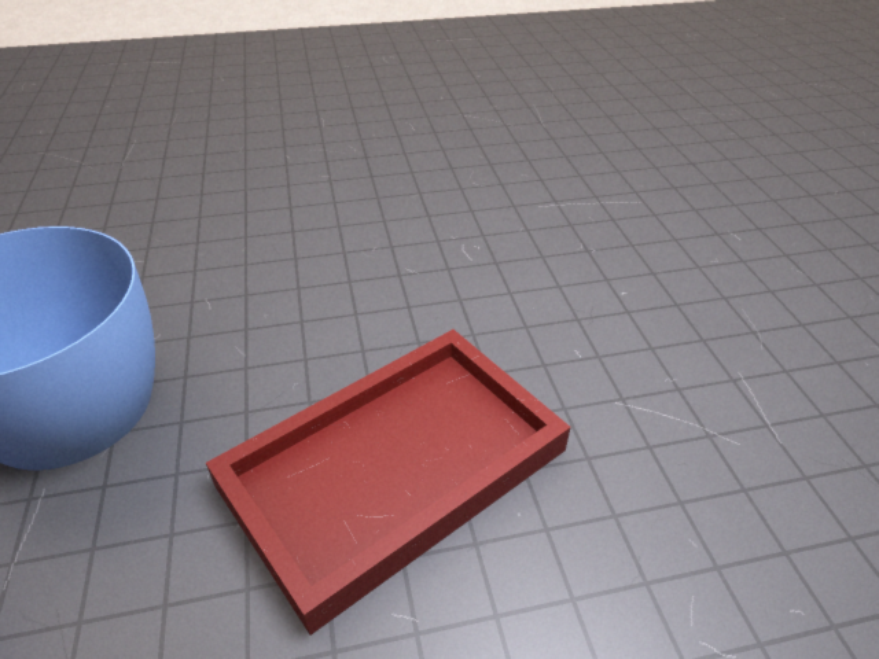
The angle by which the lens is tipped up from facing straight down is 48 deg.
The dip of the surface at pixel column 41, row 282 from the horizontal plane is 84 deg.
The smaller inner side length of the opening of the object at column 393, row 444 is 7.3 cm.
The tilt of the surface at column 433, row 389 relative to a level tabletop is 0 deg.
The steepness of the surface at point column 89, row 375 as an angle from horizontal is 87 deg.
